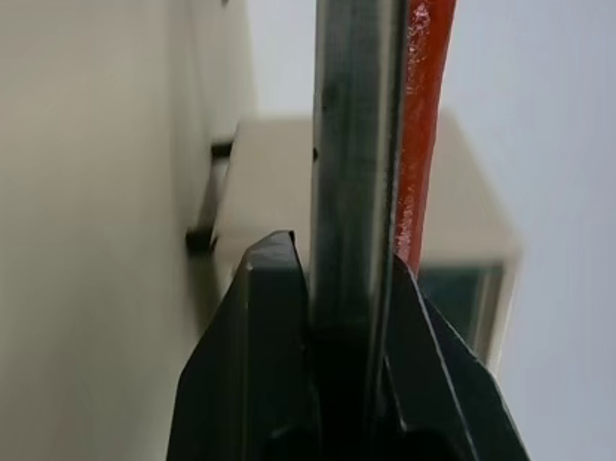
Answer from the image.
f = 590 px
- Give the depth of the point at (x=342, y=208) relative to the camera.
- around 59 millimetres
- Give the depth of the point at (x=385, y=260) relative to the camera.
- around 61 millimetres
- Give the depth of the point at (x=342, y=295) relative to the camera.
- around 61 millimetres
- Give the depth of the point at (x=457, y=406) relative to the camera.
- around 62 millimetres
- Give the depth of the point at (x=321, y=200) relative to the camera.
- around 59 millimetres
- Give the depth of the point at (x=389, y=343) relative to the camera.
- around 68 millimetres
- Camera distance of the point at (x=362, y=362)?
- around 62 millimetres
